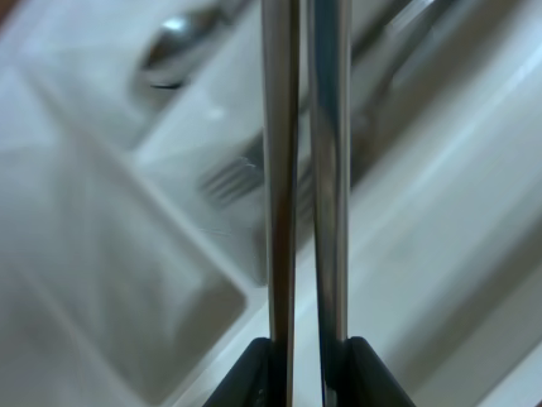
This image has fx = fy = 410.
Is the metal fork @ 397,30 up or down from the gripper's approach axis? up
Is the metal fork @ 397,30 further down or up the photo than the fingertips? up
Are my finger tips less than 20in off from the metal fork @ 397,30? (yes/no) yes
